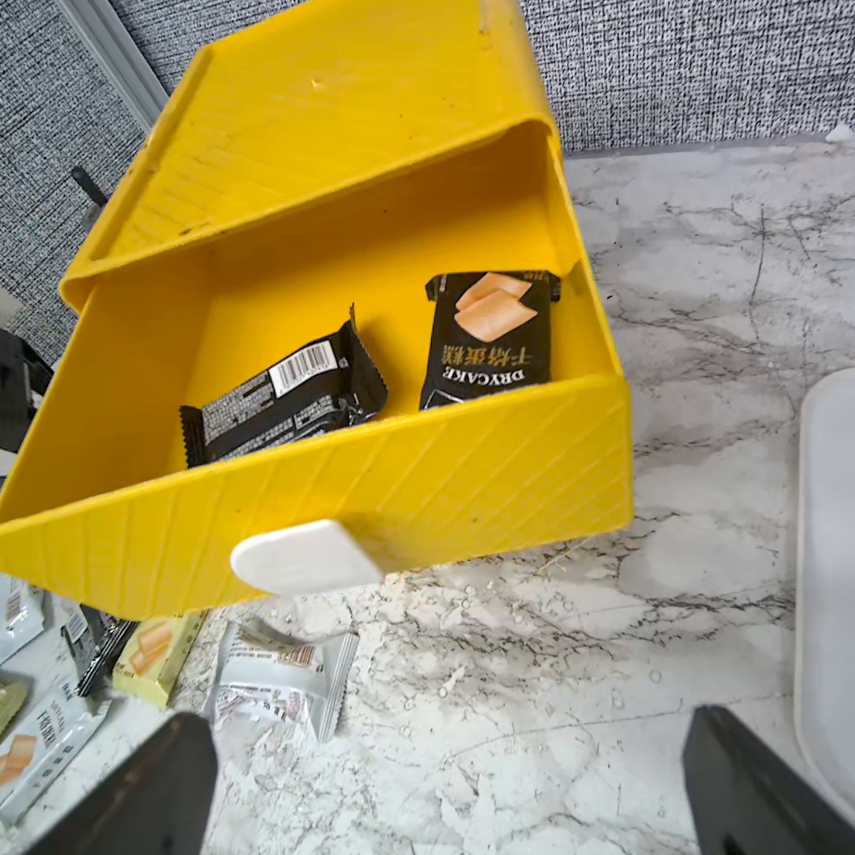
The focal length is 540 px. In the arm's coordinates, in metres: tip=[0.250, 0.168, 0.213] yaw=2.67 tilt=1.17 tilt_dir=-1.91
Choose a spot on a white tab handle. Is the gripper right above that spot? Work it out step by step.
White tab handle: pixel (305, 558)
Going straight down, the gripper lands at: (587, 853)
Offset right in the image: about -0.046 m
Offset up in the image: about 0.048 m
Image right, in the arm's axes = (cos(yaw), sin(yaw)) = (cos(2.67), sin(2.67)) = (-0.891, 0.454)
Image up, in the arm's axes = (-sin(yaw), cos(yaw)) = (-0.454, -0.891)
Move = offset right * image right + offset up * image up = -0.046 * (-0.891, 0.454) + 0.048 * (-0.454, -0.891) = (0.019, -0.064) m
New position = tip + move = (0.250, 0.168) + (0.019, -0.064) = (0.269, 0.104) m
Length of the move = sqrt(0.019^2 + (-0.064)^2) = 0.067 m
Lined up (within 0.02 m)? 0.067 >= 0.02, so no
